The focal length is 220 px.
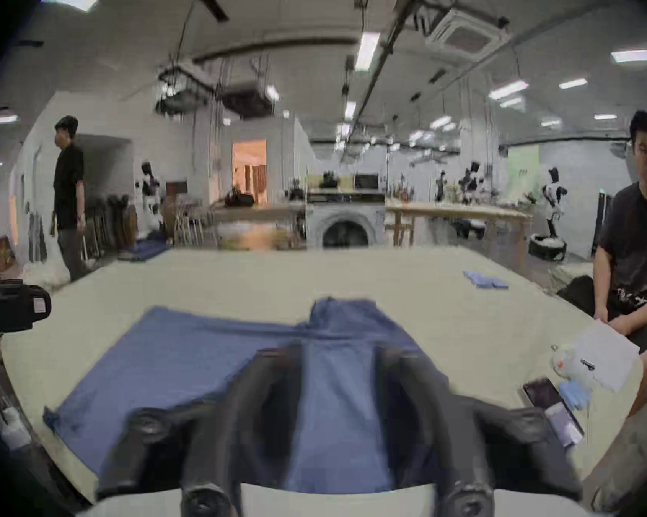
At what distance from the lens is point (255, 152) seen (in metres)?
5.90

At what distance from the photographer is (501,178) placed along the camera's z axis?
4761 mm

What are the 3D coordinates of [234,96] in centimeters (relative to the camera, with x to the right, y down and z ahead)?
(-229.4, -395.8, 411.0)

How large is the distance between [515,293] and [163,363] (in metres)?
0.99

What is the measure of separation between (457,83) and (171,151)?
872.2cm

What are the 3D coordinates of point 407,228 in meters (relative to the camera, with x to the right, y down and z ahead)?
(1.050, -0.374, 2.561)

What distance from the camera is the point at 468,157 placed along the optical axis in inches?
201.66

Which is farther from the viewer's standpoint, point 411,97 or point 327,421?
point 411,97

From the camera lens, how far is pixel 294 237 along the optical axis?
1.97m

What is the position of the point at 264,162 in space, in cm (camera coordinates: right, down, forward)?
(-180.3, -288.1, 600.6)

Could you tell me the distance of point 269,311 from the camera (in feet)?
1.76

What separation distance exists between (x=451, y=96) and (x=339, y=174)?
16.696 ft

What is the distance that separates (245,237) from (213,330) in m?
1.74

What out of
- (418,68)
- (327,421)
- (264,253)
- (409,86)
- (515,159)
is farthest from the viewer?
(409,86)

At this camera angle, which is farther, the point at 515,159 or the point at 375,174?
the point at 375,174

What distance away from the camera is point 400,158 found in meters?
7.42

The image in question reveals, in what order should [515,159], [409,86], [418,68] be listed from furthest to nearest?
[409,86], [418,68], [515,159]

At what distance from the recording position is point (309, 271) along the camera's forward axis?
0.81m

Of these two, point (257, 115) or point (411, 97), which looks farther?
point (411, 97)

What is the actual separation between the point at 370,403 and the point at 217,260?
0.90 meters

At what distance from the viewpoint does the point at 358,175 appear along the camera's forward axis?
25.567 feet

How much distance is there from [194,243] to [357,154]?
6528 millimetres

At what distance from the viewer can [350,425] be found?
0.24 meters
